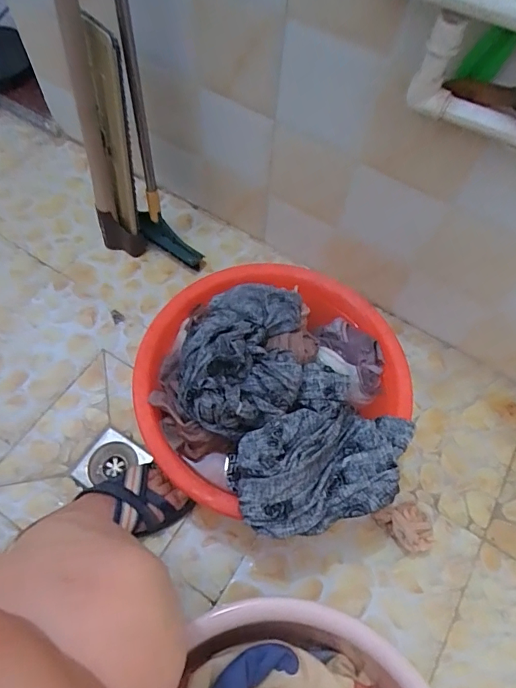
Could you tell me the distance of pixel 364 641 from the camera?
48.7cm

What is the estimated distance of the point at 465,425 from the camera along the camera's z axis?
765 millimetres

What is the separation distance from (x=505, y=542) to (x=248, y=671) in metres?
0.44

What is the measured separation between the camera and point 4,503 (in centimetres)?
65.7

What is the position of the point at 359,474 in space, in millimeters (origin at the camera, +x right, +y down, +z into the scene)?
(128, 165, 562)

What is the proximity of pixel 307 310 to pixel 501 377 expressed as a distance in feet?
1.28

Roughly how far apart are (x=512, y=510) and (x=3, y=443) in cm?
80.7

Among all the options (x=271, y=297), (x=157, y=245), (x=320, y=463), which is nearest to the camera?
(x=320, y=463)

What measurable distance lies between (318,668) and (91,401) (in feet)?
1.63

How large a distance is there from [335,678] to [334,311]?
49.5 centimetres

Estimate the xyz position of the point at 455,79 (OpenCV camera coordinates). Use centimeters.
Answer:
(21.7, -29.0, 48.5)

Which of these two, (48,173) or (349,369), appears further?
(48,173)

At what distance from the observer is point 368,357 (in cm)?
68.7

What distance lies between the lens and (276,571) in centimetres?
64.2

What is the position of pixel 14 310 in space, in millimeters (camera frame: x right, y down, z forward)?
(-424, -59, 770)

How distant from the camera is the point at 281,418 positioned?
0.57 m

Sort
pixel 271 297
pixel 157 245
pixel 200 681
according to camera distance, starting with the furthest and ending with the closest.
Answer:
pixel 157 245 → pixel 271 297 → pixel 200 681

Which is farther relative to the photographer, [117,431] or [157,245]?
[157,245]

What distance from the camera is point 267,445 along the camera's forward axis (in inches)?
21.06

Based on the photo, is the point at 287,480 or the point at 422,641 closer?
the point at 287,480

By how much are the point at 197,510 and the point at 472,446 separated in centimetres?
46.7

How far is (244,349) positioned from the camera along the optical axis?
582mm

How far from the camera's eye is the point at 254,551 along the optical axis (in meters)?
0.66
